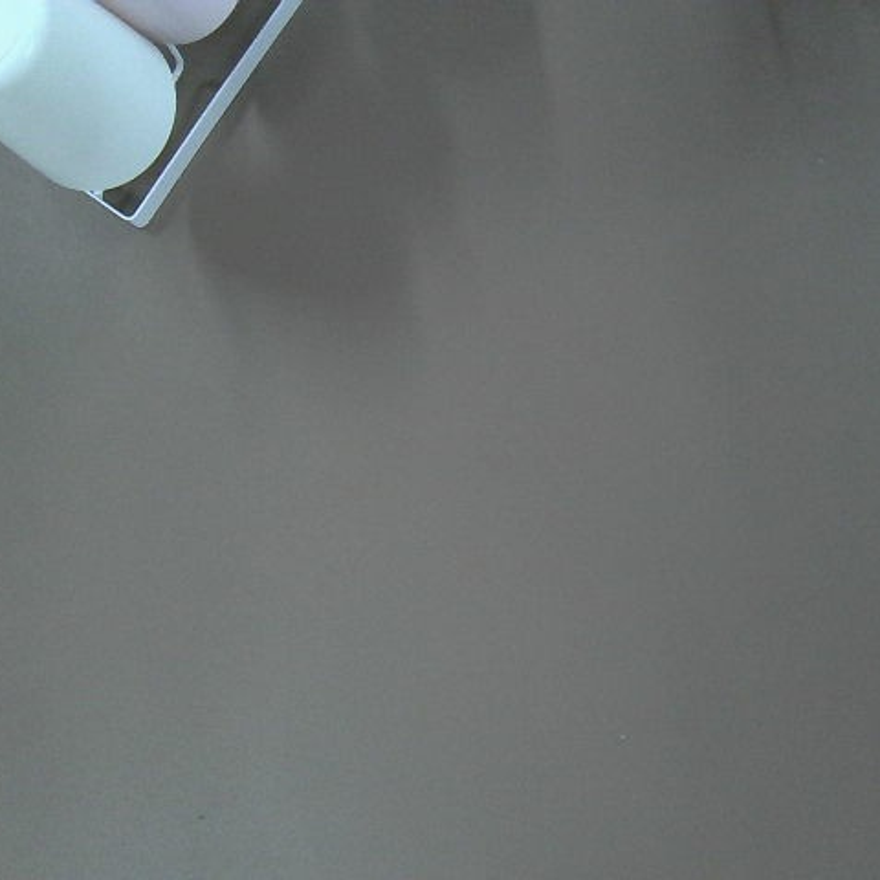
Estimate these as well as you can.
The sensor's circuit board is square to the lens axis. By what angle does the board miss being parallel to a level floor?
7°.
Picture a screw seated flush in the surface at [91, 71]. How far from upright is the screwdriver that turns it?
75°.
